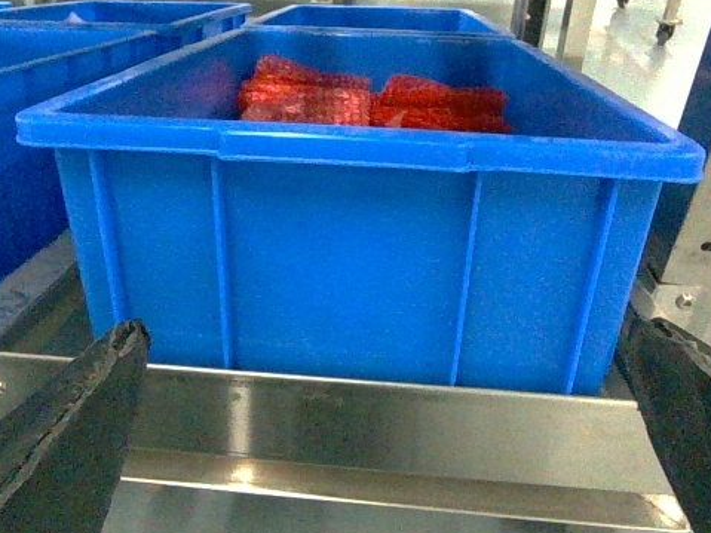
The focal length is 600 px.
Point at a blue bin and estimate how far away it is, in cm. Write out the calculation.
Location: (312, 250)
Opposite edges: (63, 183), (649, 223)
Apparent size = √((649 - 63)² + (223 - 183)²) = 587 px
Real size ≈ 31.6 cm
Distance from the camera = focal length × real size / apparent size = 600 × 31.6 / 587 = 32.3 cm
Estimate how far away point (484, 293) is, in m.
0.330
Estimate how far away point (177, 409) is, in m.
0.369
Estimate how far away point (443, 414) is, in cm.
35.2
